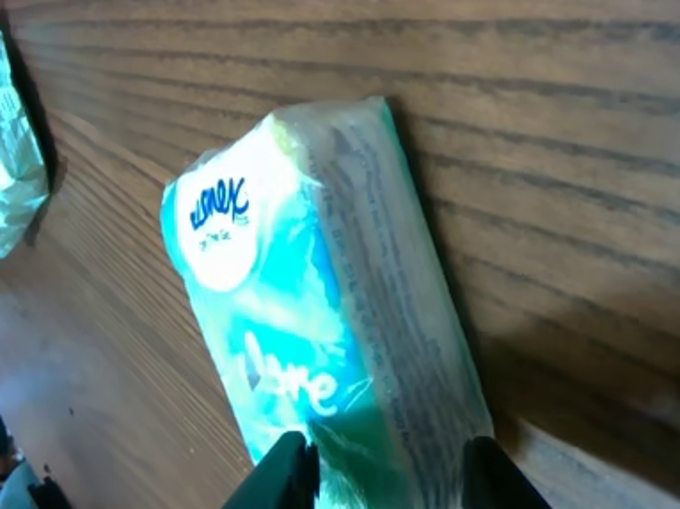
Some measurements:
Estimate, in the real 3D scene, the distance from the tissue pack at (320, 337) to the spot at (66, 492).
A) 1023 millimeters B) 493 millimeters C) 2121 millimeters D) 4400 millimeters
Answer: B
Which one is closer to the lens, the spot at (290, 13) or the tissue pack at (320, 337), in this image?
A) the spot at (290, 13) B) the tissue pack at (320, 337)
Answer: B
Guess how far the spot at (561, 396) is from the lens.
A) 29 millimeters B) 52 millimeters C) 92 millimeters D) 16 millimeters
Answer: C
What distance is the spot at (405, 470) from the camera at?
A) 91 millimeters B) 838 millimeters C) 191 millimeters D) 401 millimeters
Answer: A
